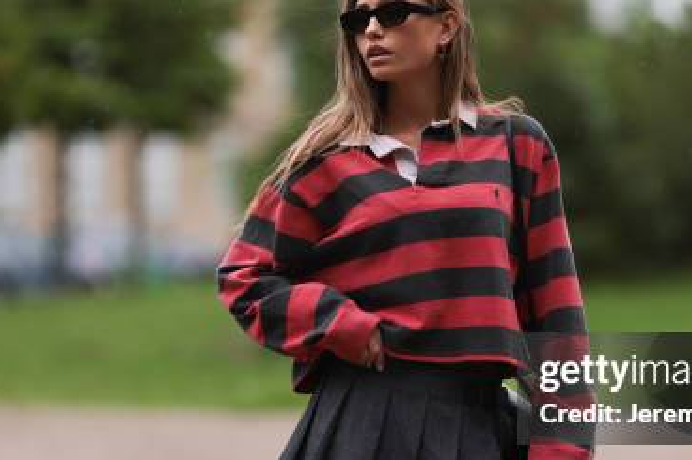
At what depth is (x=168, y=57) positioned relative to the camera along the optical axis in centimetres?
2904

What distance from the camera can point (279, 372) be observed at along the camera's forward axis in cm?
1853

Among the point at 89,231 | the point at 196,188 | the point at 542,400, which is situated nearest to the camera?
the point at 542,400

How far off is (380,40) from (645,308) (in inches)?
660

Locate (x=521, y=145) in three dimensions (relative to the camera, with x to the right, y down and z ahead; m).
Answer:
(0.29, -0.14, 3.08)

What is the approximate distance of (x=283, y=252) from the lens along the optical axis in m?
3.10

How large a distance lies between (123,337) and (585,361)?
19.9 m

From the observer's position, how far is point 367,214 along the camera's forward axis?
3.02 metres

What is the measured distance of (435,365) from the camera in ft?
9.84

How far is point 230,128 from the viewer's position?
52.9 metres

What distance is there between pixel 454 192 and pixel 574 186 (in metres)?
17.9

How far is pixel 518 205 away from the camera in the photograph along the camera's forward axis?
3.08m

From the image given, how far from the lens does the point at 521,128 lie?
310cm

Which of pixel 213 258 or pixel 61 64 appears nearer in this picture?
pixel 61 64

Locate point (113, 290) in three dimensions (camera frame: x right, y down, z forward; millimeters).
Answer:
(-3760, 976, 30534)

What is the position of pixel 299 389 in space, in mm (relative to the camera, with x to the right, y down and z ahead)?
(-78, 271, 3184)

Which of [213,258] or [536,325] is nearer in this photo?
[536,325]

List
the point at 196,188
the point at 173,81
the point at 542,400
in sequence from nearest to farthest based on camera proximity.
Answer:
the point at 542,400
the point at 173,81
the point at 196,188

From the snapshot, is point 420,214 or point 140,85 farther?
point 140,85

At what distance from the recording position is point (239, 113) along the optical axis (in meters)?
54.8

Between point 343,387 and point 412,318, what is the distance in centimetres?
17

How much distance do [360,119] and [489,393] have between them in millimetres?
501

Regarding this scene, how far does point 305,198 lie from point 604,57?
728 inches
